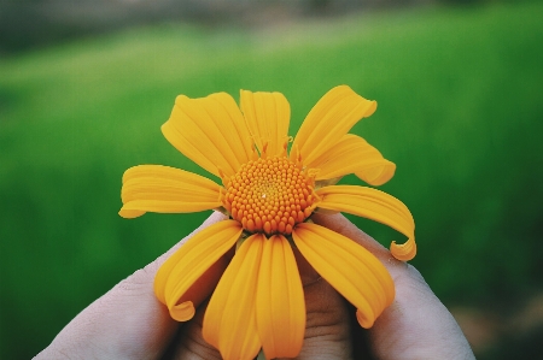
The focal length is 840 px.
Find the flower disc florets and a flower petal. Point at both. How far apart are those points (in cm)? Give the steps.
Flower disc florets: pixel (269, 195), depth ~ 23.4 cm
Flower petal: pixel (346, 270), depth ~ 22.3 cm
Difference across the image ~ 2.8 cm
Depth difference = 23.4 - 22.3 = 1.1 cm
Distance = sqrt(difference across the image**2 + depth difference**2) = sqrt(2.8**2 + 1.1**2) = 3.0 cm
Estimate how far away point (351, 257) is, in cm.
22.6
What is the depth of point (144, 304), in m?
0.256
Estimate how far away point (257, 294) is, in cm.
21.8
